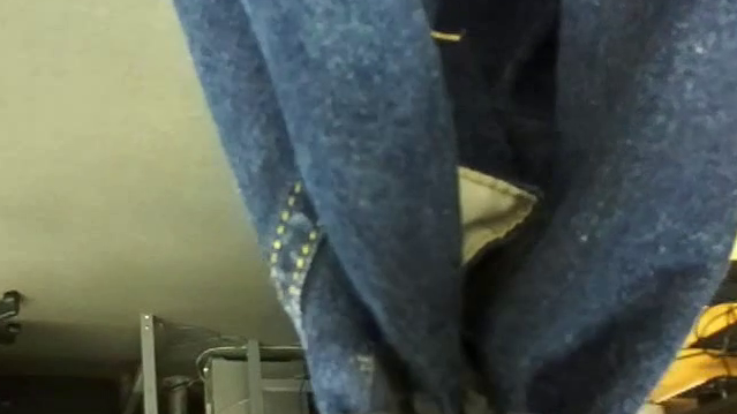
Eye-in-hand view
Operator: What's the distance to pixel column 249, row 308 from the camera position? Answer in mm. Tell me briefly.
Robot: Pixel column 249, row 308 appears at a camera distance of 3753 millimeters.
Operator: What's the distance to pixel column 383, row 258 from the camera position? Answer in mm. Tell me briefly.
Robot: Pixel column 383, row 258 appears at a camera distance of 152 millimeters.
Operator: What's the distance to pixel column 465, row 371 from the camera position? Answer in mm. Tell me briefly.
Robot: Pixel column 465, row 371 appears at a camera distance of 155 millimeters.
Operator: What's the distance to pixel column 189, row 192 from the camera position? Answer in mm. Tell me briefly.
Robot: Pixel column 189, row 192 appears at a camera distance of 2845 millimeters.
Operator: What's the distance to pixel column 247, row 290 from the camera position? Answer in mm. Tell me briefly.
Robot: Pixel column 247, row 290 appears at a camera distance of 3578 millimeters.
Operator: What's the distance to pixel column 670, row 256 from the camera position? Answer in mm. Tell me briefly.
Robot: Pixel column 670, row 256 appears at a camera distance of 167 millimeters.
